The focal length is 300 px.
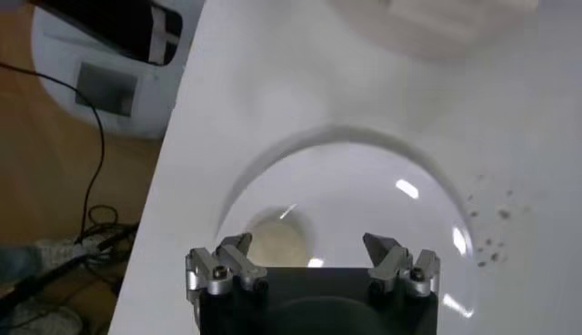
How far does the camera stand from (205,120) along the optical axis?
371 mm

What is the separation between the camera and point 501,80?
393 millimetres

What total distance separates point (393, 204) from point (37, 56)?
1066 mm

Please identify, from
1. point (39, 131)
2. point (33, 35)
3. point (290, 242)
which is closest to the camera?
point (290, 242)

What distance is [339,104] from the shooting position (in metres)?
0.38

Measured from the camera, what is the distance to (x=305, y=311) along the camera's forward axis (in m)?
0.13

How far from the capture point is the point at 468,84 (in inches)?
15.38

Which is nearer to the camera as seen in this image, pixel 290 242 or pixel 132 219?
pixel 290 242

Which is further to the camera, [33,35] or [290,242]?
[33,35]

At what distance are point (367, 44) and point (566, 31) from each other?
0.897 ft

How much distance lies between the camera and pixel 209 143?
1.214 feet

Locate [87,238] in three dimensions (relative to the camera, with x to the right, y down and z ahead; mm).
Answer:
(-573, 194, 818)

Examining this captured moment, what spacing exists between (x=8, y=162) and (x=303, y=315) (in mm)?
1372

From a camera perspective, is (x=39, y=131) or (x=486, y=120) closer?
(x=486, y=120)

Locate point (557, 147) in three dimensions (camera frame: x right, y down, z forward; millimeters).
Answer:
(352, -28, 394)

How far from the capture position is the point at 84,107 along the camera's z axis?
86.2 cm

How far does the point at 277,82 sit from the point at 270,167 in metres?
0.11

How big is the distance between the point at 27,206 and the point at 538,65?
1.46 metres

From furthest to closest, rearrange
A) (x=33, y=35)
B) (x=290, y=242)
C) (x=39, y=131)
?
(x=39, y=131)
(x=33, y=35)
(x=290, y=242)

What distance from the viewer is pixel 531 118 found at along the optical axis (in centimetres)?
39.3

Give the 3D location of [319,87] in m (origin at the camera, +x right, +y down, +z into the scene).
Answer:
(0.032, -0.103, 0.380)

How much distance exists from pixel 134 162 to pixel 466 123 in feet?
3.36

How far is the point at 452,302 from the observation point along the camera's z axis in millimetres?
371
